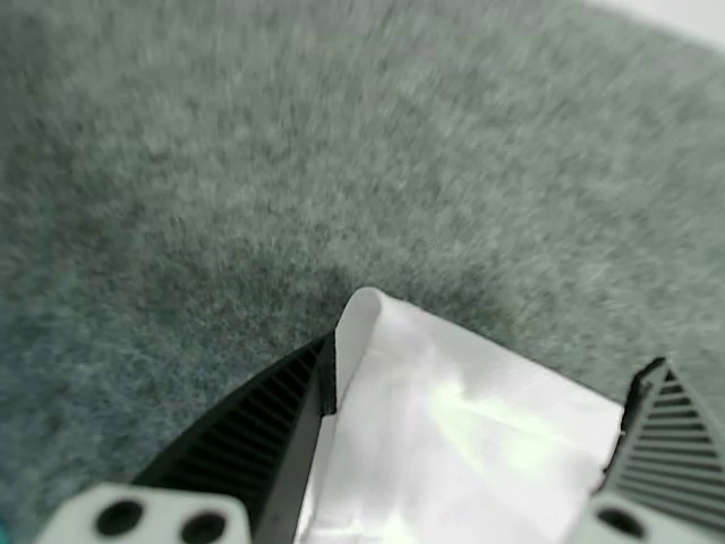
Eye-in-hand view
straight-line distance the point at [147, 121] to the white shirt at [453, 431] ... 12 cm
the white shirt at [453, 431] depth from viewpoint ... 13 cm
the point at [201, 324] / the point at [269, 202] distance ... 4 cm
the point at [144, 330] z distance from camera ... 13 cm
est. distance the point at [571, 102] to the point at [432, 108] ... 5 cm
